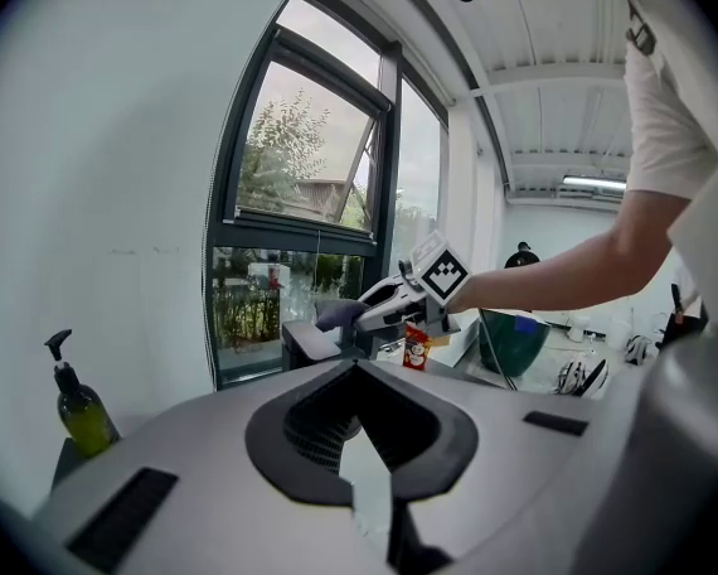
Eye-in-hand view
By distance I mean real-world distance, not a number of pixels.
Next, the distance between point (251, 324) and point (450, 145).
195.6 cm.
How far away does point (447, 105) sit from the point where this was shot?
122.0 cm.
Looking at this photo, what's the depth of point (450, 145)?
130.5 cm.
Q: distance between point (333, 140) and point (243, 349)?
104.0 cm.
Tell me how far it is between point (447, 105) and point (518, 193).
301.0 cm.
